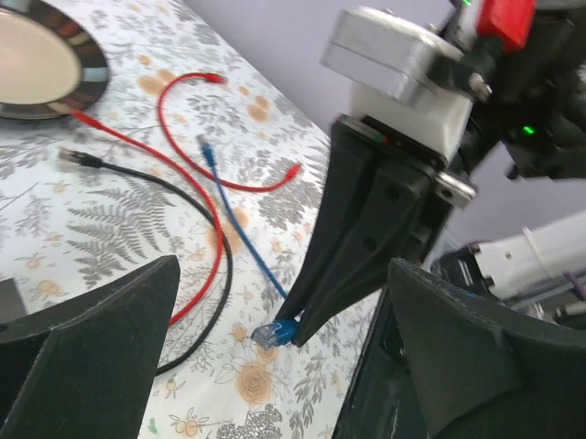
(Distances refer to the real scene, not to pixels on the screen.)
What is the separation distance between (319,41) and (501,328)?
698 mm

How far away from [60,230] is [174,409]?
205mm

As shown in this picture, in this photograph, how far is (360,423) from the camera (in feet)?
1.382

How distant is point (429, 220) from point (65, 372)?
0.185 meters

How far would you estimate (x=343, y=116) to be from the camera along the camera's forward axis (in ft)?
0.618

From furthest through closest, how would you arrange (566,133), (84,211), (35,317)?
1. (84,211)
2. (566,133)
3. (35,317)

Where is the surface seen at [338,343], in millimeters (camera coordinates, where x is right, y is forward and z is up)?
(68, 466, -157)

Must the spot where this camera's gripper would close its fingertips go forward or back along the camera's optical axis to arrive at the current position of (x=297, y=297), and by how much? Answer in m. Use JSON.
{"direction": "forward", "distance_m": 0.062}

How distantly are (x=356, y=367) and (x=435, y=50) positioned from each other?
0.420 meters

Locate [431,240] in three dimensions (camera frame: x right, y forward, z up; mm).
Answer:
(85, 209, -10)

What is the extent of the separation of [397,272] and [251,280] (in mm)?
323

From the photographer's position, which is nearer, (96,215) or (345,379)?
(96,215)

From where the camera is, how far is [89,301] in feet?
0.309

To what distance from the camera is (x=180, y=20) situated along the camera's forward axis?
25.87 inches

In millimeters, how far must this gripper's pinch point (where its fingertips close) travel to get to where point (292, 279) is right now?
336

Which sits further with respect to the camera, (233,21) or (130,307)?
(233,21)

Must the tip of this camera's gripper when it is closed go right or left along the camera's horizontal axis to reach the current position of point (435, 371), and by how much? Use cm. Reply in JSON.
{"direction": "right", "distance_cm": 4.4}

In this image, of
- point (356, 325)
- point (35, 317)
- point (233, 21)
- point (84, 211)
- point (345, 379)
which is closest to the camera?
point (35, 317)

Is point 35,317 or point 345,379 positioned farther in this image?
point 345,379

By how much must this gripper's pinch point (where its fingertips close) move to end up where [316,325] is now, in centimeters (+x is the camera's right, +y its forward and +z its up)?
(1.9, 6.2, -4.2)

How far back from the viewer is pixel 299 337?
0.208m

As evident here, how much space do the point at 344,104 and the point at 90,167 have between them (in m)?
0.492

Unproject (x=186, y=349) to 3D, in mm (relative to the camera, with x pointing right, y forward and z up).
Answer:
(-100, 358, -127)

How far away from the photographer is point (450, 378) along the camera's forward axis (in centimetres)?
9.4

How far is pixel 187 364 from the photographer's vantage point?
351 millimetres

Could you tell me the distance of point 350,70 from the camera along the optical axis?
0.138 m

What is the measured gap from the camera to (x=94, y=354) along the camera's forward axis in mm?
86
